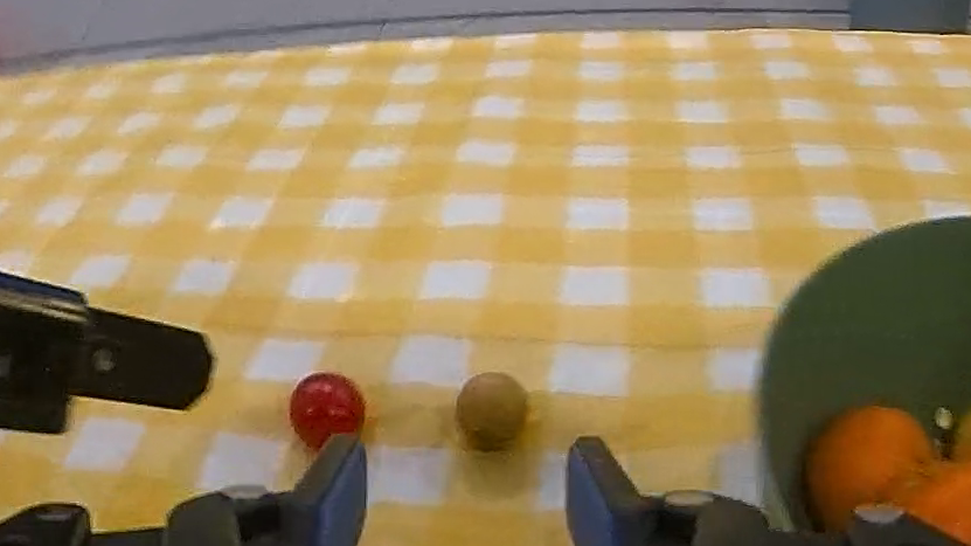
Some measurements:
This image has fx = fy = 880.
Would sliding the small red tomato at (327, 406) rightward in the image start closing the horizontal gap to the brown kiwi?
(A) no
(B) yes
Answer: B
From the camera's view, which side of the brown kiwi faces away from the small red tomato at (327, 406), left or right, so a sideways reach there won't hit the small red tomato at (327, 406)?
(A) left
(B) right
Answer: B
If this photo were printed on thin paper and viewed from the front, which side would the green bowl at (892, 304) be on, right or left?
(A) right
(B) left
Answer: A
